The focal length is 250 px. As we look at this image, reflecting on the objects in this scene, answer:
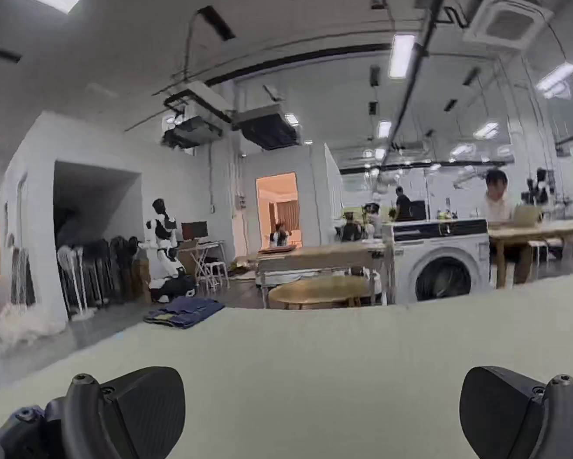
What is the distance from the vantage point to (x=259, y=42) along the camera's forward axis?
4252 mm

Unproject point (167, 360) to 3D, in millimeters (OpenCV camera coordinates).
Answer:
(-319, 329, 543)

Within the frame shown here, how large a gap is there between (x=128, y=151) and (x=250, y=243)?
150.86 inches

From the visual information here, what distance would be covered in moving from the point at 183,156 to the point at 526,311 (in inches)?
257.61

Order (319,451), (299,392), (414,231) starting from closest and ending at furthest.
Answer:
1. (319,451)
2. (299,392)
3. (414,231)

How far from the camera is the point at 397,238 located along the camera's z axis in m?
1.24

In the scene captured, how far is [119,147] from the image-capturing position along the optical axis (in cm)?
398.2

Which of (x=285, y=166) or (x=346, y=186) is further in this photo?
(x=346, y=186)

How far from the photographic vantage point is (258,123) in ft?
17.22

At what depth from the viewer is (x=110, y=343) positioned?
63.0 centimetres

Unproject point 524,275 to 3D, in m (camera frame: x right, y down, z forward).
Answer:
(2.070, 0.372, 1.462)

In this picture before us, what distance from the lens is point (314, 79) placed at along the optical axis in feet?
21.23

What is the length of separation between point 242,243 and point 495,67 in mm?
8908

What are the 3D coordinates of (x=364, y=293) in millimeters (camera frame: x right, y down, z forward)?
(491, 407, 1485)

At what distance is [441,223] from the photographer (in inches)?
45.94

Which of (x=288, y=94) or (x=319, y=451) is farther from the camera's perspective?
(x=288, y=94)

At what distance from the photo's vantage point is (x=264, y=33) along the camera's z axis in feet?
13.27

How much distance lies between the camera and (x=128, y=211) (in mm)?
4535

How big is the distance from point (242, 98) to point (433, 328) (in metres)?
7.03

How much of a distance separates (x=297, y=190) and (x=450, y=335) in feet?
19.96

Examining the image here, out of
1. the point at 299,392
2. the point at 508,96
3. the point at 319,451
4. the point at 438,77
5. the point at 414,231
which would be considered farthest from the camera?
the point at 438,77

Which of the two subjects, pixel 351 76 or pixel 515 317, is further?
pixel 351 76

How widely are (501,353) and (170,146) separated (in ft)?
22.30
